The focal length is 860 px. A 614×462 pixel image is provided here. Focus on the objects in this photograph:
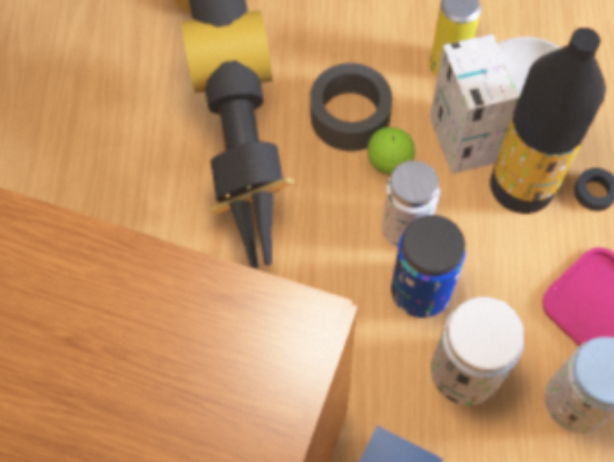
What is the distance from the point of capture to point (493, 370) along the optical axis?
0.881m

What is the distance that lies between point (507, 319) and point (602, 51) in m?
0.523

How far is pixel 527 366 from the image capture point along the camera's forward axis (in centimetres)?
102.7

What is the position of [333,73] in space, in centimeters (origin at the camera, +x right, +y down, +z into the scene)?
(3.6, -21.0, 115.4)

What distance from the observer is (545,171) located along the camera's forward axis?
100.9 centimetres

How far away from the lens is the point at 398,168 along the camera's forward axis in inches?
39.24

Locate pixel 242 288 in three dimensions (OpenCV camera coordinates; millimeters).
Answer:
(-51, 46, 694)

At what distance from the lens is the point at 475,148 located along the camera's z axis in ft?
3.574

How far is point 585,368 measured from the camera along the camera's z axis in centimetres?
88.4

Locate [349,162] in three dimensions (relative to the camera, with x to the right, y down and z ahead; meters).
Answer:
(0.058, -0.091, 1.151)

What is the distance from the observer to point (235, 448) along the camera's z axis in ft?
2.102

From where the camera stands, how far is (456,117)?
1.053m

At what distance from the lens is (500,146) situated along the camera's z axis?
1103mm
